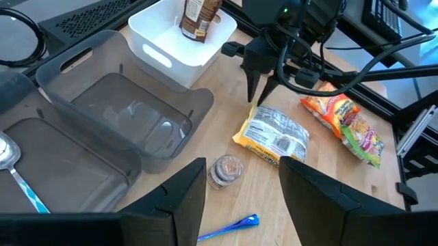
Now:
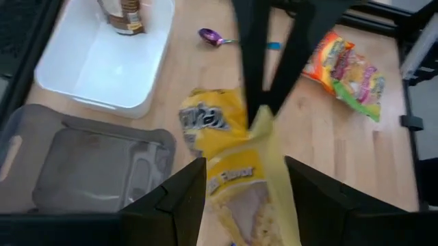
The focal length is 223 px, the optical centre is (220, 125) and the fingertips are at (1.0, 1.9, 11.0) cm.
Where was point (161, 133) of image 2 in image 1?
[202, 93]
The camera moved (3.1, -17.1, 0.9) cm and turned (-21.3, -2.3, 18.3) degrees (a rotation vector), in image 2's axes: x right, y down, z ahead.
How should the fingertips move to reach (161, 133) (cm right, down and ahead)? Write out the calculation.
Match in image 1: (202, 93)
Lens distortion: small
Corrected for the turn = (202, 93) rotated by (21.3, 2.3, -18.3) degrees = (185, 8)
Shift in y = 8 - 133 = -125 px
Pixels from centre = 8 - 125 = -117 px
Depth = (focal length × move down - pixels from centre × move ahead) / shift = (223 × (-17.1) - (-117) × 0.9) / (-125) = (-3813.3 - (-105.3)) / (-125) = -3708 / (-125) = 29.7 cm
Right of the camera ≈ -8.0 cm
Down from the camera ≈ 1.1 cm
Offset = (right, down, depth) - fingertips = (-8.0, 1.1, 29.7) - (1.0, 1.9, 11.0) = (-9.0, -0.8, 18.7) cm
Between the fingers? no
